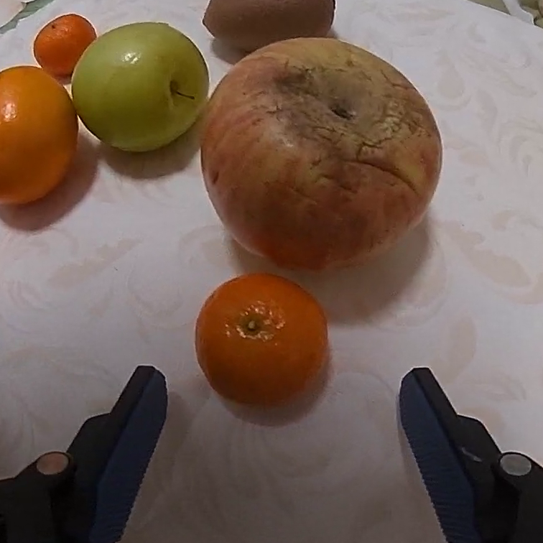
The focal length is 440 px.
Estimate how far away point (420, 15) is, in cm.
21.5
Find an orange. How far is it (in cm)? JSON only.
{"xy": [261, 330], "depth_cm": 10.8}
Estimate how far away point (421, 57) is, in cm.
19.6
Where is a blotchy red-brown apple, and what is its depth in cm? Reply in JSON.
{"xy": [321, 151], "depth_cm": 9.8}
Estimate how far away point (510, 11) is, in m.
0.463
